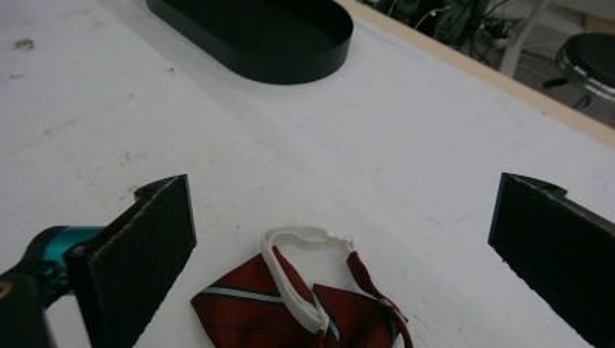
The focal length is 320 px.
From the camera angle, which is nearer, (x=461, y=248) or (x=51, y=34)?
(x=461, y=248)

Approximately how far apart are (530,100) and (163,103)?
1.232 ft

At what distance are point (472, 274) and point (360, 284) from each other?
80mm

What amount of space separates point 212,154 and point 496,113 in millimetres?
280

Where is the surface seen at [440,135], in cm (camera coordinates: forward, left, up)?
(29.1, -12.4, 3.6)

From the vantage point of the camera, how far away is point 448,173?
0.264 m

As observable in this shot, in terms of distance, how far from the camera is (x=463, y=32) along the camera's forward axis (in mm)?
1542

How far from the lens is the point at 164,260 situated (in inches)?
3.01

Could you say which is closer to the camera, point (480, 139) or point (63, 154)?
point (63, 154)

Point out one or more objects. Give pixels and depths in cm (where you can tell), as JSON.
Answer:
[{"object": "bow tie", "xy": [290, 308]}, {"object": "white strap", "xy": [305, 239], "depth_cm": 20.5}]

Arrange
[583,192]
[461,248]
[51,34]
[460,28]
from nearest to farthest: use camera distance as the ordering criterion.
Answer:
[461,248] < [583,192] < [51,34] < [460,28]

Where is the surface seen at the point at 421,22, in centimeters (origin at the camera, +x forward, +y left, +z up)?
(148.9, -54.6, 72.3)

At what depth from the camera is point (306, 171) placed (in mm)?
252

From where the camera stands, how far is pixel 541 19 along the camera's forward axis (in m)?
1.945

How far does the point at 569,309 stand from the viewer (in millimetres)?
69

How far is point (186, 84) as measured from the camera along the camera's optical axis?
30.3 cm

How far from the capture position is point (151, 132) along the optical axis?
0.262 metres

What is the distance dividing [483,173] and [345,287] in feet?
0.532
